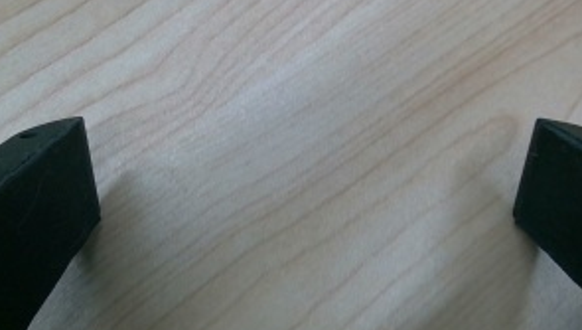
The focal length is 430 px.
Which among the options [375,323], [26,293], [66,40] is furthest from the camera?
[66,40]

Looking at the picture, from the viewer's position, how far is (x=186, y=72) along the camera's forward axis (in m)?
0.107

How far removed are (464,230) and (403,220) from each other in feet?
0.045

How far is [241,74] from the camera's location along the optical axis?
0.107 m

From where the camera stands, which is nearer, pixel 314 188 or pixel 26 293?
pixel 26 293

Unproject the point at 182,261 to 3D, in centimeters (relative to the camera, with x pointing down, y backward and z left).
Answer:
(2.1, -9.1, 2.3)

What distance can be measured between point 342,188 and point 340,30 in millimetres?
44

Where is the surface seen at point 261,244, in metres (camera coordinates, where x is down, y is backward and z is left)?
(0.017, -0.093, 0.007)

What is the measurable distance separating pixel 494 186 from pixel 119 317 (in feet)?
0.285

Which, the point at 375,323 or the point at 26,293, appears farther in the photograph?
the point at 375,323

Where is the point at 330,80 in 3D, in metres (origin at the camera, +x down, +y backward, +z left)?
(-0.021, -0.107, -0.010)

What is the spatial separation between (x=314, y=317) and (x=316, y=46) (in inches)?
2.59

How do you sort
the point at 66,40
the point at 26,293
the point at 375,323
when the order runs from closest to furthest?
the point at 26,293 → the point at 375,323 → the point at 66,40

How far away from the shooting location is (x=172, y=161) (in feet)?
0.325

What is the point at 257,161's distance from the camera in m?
0.100

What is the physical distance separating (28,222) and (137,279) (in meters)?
0.032

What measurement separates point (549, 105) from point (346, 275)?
6.7cm

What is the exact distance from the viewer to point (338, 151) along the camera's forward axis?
101mm

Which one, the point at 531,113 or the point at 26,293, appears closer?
the point at 26,293

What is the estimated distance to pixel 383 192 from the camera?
0.322ft

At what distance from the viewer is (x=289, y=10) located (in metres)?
0.114

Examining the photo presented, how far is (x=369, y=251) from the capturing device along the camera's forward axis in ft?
0.307

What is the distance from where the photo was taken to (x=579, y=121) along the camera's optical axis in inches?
4.17
